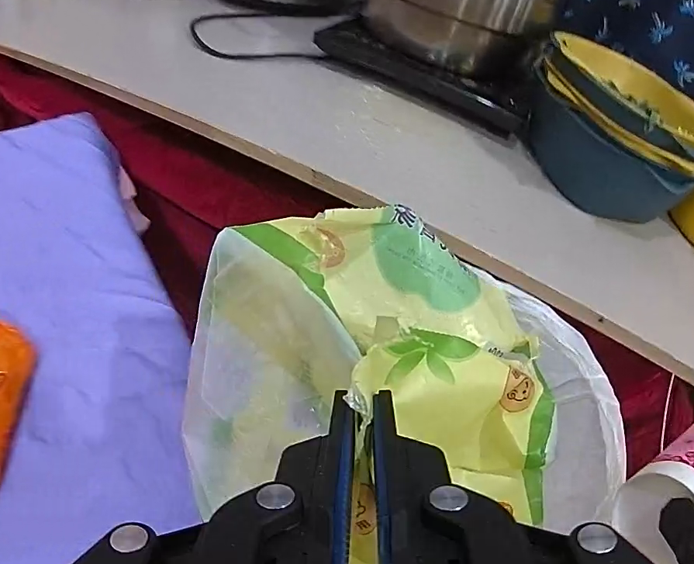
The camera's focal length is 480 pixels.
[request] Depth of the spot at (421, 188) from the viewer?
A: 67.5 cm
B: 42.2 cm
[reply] B
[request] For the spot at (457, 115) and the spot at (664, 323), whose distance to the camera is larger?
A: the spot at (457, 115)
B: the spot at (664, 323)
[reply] A
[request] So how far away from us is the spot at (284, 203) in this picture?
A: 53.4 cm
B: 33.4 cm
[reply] A
